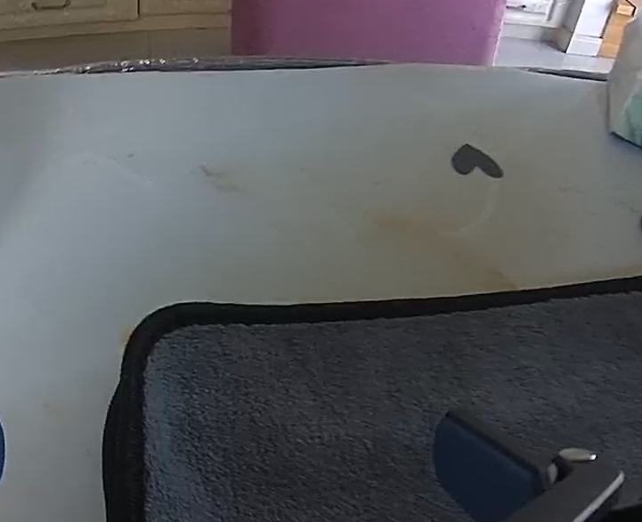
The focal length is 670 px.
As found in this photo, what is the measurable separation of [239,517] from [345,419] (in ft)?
0.163

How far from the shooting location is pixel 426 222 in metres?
0.295

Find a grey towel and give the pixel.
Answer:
(444, 396)

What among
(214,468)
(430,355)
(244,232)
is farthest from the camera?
(244,232)

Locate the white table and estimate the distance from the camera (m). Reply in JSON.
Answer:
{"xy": [221, 182], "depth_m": 0.289}

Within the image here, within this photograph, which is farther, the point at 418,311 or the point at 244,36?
the point at 244,36

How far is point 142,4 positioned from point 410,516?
1724 millimetres

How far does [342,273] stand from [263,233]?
0.120 ft

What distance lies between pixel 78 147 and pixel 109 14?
5.068ft

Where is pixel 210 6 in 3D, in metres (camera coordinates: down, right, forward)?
(-0.694, -0.285, 1.701)

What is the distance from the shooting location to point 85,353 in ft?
0.715

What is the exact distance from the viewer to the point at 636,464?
21.3cm

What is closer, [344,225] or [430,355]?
[430,355]

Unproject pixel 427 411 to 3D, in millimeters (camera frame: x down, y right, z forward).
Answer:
(50, 36, 217)

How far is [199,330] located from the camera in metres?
0.217

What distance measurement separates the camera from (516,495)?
11.1 cm

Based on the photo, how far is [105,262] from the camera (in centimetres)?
24.8

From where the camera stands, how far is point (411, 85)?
1.224ft

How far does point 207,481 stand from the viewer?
0.180m
